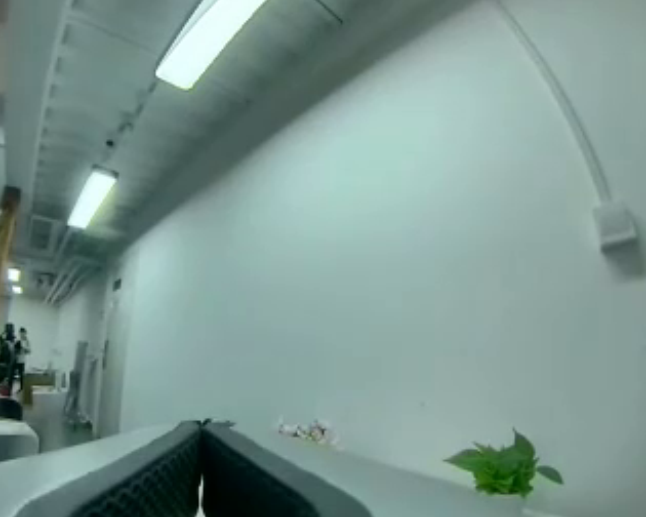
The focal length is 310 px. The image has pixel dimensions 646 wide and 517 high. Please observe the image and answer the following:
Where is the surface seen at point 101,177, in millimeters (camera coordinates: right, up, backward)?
(-1509, 598, -1748)

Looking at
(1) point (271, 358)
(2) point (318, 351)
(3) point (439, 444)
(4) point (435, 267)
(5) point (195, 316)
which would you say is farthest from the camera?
(5) point (195, 316)

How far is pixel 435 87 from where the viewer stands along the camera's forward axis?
1.030 metres

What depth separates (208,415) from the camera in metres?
1.423

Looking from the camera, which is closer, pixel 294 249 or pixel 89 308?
pixel 294 249

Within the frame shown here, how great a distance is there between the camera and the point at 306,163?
1.375 meters

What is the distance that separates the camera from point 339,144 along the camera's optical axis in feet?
4.155

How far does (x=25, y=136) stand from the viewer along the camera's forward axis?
1.310m

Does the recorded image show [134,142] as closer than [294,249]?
No

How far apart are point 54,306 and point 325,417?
4.674 m

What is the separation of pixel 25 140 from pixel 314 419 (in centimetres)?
237.7

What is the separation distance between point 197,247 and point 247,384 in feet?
3.189

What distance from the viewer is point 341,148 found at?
1259 mm

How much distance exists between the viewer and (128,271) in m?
2.763

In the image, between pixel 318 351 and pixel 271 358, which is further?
pixel 271 358

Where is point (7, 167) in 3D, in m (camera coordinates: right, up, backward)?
(-2.336, 0.751, -1.491)

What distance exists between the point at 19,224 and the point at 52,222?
464 mm

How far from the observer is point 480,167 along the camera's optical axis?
901 millimetres

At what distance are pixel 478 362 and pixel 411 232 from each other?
41.5 cm

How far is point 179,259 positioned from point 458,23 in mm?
2006

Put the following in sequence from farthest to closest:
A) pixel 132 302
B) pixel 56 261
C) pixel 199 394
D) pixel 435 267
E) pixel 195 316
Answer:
pixel 56 261, pixel 132 302, pixel 195 316, pixel 199 394, pixel 435 267

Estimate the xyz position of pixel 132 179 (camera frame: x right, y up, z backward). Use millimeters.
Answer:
(-1673, 744, -2376)

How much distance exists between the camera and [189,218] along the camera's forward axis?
2.026m
